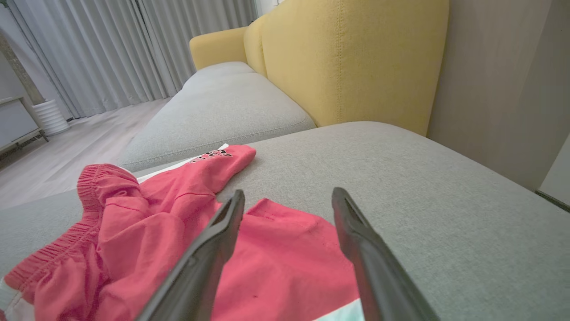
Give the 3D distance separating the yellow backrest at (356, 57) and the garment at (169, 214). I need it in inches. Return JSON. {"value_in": 20}
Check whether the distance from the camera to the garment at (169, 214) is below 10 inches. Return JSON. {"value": true}
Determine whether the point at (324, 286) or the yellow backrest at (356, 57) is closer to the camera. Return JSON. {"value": "point at (324, 286)"}
